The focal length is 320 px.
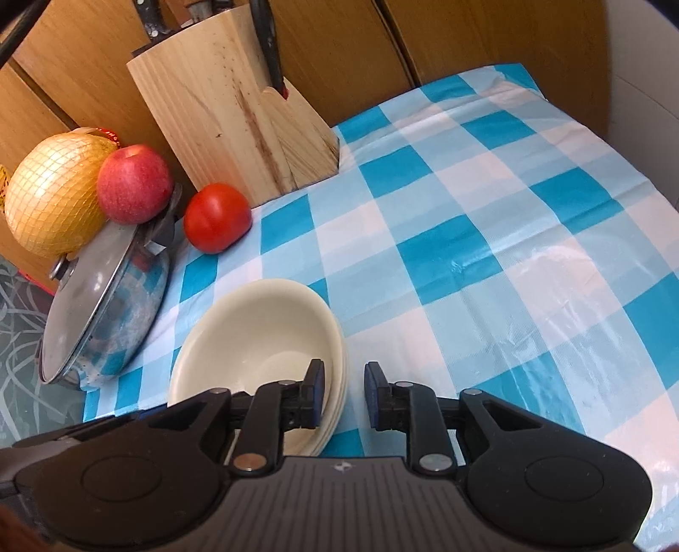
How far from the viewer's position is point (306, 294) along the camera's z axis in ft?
0.509

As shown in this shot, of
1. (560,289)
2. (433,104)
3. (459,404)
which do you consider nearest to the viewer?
(459,404)

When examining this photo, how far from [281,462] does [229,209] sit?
27.0cm

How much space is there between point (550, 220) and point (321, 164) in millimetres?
212

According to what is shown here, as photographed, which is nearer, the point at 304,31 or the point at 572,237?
the point at 572,237

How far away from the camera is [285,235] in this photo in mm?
282

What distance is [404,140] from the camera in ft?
0.935

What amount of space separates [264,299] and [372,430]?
93 millimetres

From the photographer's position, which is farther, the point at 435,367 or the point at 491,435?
the point at 435,367

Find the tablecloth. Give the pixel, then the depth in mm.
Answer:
(488, 238), 190 mm

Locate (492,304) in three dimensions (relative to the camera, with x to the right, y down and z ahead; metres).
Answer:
(0.086, 0.006, 0.167)

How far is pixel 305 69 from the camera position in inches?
11.40

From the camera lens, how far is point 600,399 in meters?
0.113

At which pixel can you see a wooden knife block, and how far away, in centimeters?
(234, 106), 23.3 centimeters

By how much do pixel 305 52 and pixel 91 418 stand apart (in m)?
0.508

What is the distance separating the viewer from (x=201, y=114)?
23.4 centimetres

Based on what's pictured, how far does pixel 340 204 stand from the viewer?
271mm

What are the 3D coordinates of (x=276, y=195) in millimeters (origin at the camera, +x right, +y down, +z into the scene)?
(-70, -106, 323)

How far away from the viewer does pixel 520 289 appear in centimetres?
16.3
